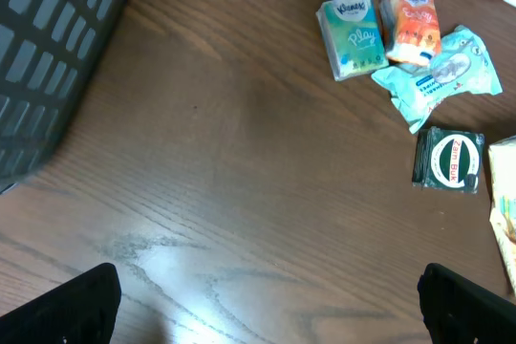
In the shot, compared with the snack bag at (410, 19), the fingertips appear lower.
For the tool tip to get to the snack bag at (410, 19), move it 5 in right, 3 in up and 10 in forward.
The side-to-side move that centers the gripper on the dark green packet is 8 in right.
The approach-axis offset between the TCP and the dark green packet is 9 in.
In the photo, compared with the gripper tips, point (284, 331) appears lower.
